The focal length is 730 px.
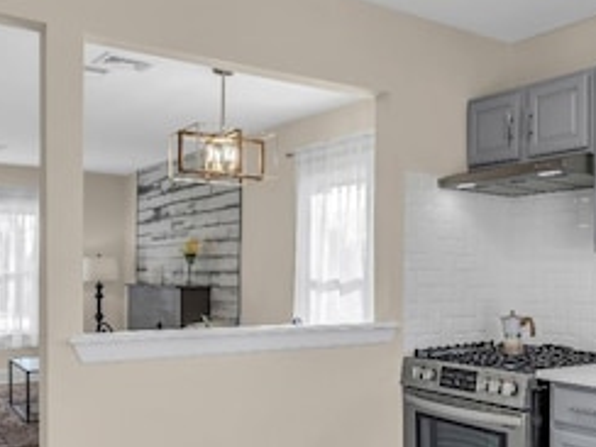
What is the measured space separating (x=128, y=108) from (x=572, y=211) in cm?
364

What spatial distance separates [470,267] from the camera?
362cm

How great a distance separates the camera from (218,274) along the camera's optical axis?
735 cm

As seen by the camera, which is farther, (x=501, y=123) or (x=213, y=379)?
(x=501, y=123)

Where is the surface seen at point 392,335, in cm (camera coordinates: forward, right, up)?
(336, 45, -53)

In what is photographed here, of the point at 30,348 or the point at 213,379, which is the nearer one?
the point at 213,379

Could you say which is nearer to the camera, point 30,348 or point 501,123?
point 501,123

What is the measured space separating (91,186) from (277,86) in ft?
16.6

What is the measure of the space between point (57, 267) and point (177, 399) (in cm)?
65

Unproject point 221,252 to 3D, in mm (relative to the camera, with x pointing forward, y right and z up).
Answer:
(7312, -698, -307)

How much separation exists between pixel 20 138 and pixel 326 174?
10.4ft

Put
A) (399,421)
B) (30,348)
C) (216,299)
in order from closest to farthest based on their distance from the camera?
1. (399,421)
2. (216,299)
3. (30,348)

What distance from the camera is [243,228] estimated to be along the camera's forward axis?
271 inches

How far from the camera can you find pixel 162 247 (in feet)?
28.4

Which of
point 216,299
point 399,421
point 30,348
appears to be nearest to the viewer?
point 399,421

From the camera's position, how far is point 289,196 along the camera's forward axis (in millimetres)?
6154

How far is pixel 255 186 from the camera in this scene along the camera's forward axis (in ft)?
22.1

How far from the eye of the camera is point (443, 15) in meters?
3.52

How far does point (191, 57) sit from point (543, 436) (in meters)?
2.01

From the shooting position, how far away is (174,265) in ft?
27.3

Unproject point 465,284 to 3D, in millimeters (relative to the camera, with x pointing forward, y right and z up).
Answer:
(3600, 853, -311)

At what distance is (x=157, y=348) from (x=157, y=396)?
0.18 meters

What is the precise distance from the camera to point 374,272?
3452 millimetres
